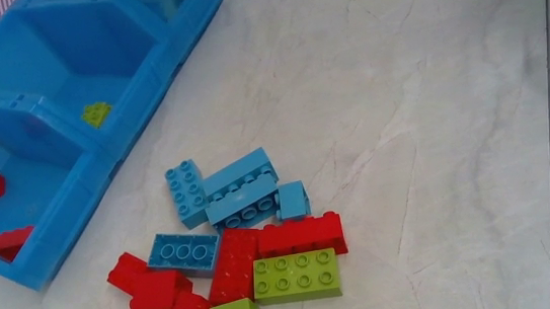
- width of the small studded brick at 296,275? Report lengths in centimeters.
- About 3.4 cm
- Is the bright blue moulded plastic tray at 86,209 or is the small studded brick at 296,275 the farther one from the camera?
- The bright blue moulded plastic tray
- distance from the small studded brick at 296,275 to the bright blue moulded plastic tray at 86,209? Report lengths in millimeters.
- About 235 mm
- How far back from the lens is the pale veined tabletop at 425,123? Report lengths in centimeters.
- About 34.0 cm
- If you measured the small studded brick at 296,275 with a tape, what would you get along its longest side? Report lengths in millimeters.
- About 63 mm
